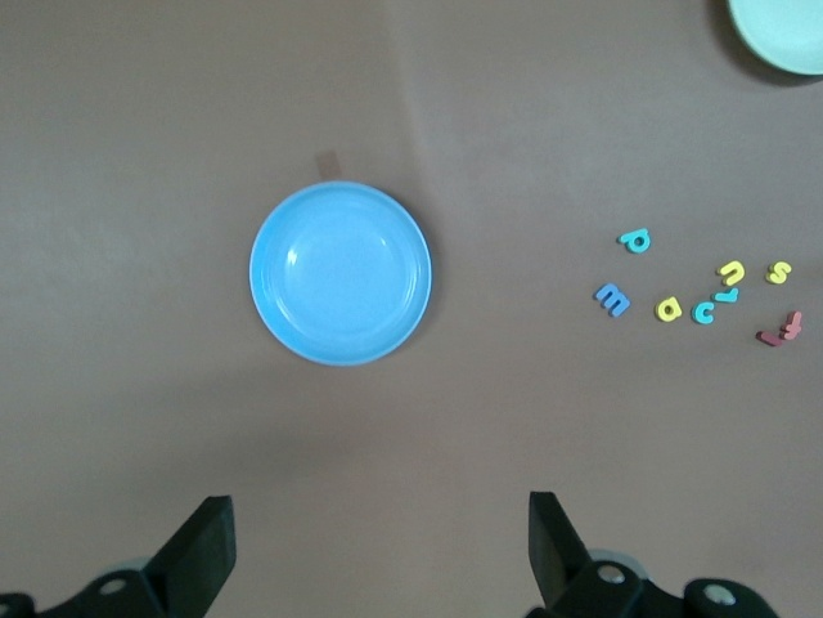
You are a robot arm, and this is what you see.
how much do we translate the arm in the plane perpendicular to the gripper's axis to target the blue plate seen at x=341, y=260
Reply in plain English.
Needs 2.9in to the left and 3.4in up to point at the blue plate seen at x=341, y=260.
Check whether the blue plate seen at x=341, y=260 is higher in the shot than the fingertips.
Yes.
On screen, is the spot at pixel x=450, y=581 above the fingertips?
No.
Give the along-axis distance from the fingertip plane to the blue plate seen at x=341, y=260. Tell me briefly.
Roughly 15.9in.
